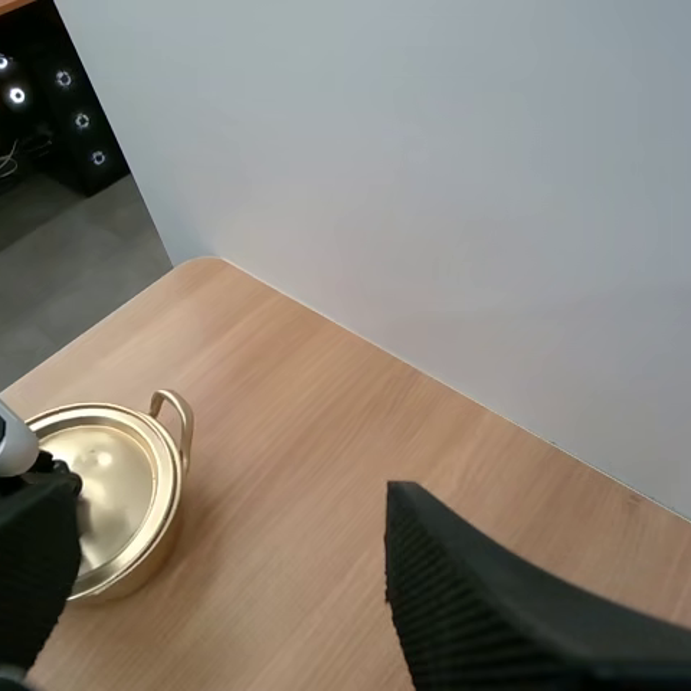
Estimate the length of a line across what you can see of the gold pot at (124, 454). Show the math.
True size ~ 14.7 cm
Edges: (106, 404), (148, 578)
Size in the image = sqrt((148 - 106)**2 + (578 - 404)**2) = 179 px
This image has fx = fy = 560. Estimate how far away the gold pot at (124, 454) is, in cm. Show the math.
Depth = focal length * true size / size in the image = 560 * 14.7 / 179 = 46.0 cm
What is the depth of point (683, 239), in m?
0.297
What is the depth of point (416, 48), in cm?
33.6
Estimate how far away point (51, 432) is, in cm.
47.6
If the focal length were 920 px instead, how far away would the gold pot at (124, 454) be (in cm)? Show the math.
Depth = focal length * true size / size in the image = 920 * 14.7 / 179 = 75.6 cm
